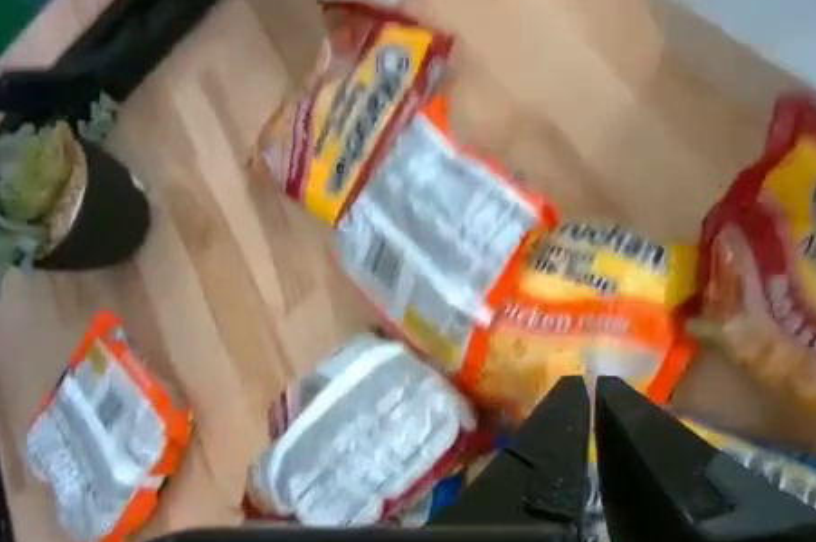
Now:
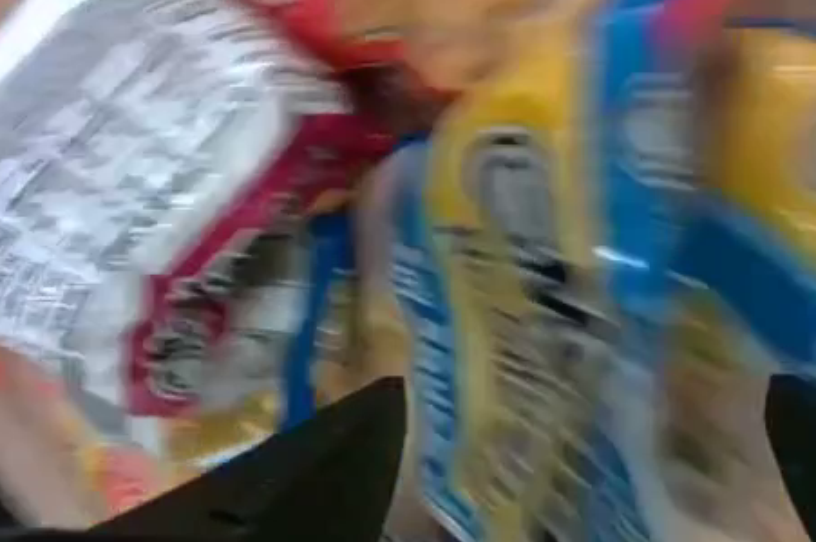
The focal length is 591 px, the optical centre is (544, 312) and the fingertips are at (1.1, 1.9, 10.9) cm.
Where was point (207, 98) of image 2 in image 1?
[428, 416]
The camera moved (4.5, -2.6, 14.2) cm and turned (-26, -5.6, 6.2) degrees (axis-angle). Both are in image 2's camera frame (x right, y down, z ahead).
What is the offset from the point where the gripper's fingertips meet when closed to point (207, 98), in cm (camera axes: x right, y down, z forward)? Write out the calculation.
Match in image 1: (428, 416)
Lens distortion: small
Without the rotation = (428, 416) rotated by (26, 5.6, -6.2) degrees = (483, 152)
Parallax in x = 483 - 207 = 276 px
Pixels from centre = 483 - 544 = -61 px
Depth = (focal length * move right - pixels from centre * move ahead) / parallax = (591 * 4.5 - (-61) * 14.2) / 276 = (2659.5 - (-866.2)) / 276 = 3525.7 / 276 = 12.8 cm
Right of the camera = (x - centre x) * depth / focal length = (207 - 544) * 12.8 / 591 = -7.3 cm
Down from the camera = (y - centre y) * depth / focal length = (98 - 312) * 12.8 / 591 = -4.6 cm
From the fingertips = (right, down, depth) - fingertips = (-7.3, -4.6, 12.8) - (1.1, 1.9, 10.9) = (-8.4, -6.5, 1.9) cm
Would the fingertips close on that exact spot? no
